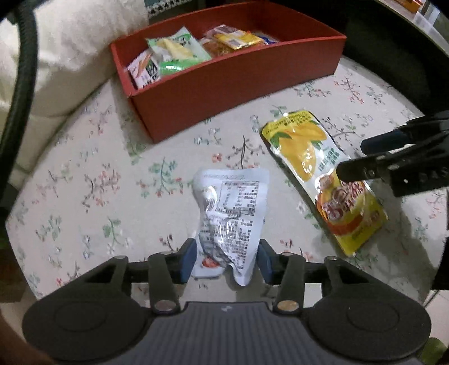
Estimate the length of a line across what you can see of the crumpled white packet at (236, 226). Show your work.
Real size: about 5.3 cm
Edge pixels: (200, 226), (262, 227)
Size in the image = sqrt((262 - 200)^2 + (227 - 226)^2) = 62 px
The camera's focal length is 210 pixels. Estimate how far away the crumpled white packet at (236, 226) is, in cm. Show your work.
Depth = focal length * real size / size in the image = 210 * 5.3 / 62 = 18.0 cm
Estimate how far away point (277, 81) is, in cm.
21.9
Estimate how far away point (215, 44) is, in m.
0.24
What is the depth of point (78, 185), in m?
0.20
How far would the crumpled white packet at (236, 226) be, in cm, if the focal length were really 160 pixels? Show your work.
Depth = focal length * real size / size in the image = 160 * 5.3 / 62 = 13.7 cm
